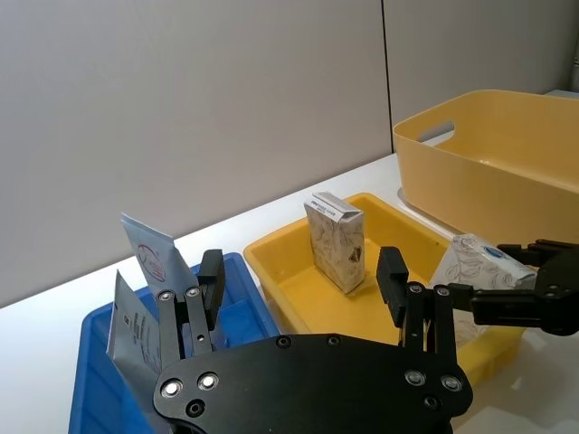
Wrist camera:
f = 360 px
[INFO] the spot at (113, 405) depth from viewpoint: 0.341 m
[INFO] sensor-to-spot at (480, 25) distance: 0.671 m
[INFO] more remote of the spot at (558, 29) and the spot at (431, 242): the spot at (558, 29)
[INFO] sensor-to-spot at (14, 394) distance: 0.400 m
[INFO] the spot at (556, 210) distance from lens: 0.338 m
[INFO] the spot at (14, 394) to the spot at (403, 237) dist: 0.479 m
